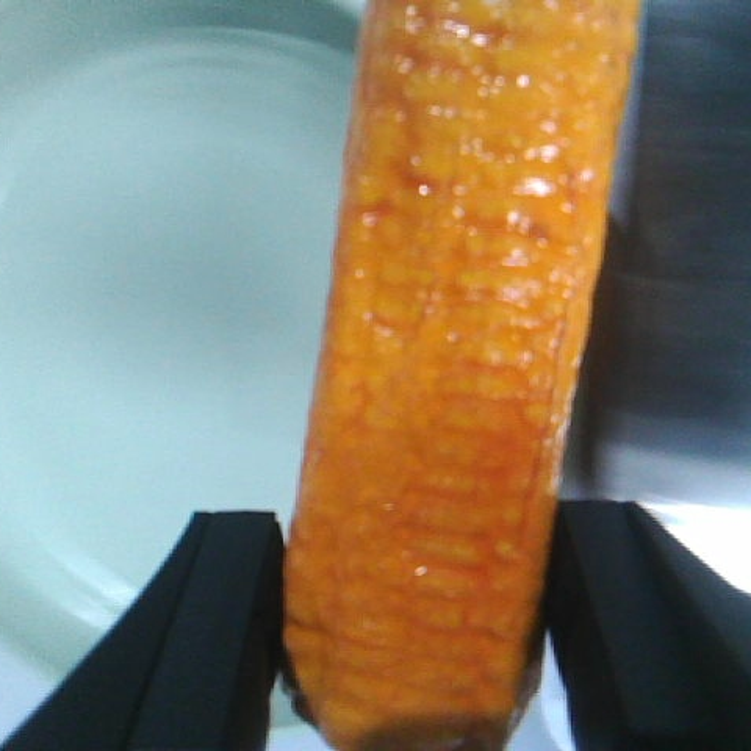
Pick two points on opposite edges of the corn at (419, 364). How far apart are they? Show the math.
Physical size ≈ 3.3 cm
Edges: (322, 351), (575, 387)
Size in the image = sqrt((575 - 322)^2 + (387 - 351)^2) = 256 px
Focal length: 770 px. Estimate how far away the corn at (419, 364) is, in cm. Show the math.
Distance from the camera = focal length * physical size / size in the image = 770 * 3.3 / 256 = 9.9 cm
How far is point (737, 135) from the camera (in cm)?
15.5
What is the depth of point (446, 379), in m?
0.095
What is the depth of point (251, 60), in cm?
20.1
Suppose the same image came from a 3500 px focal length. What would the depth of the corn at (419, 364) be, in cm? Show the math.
Distance from the camera = focal length * physical size / size in the image = 3500 * 3.3 / 256 = 45.1 cm
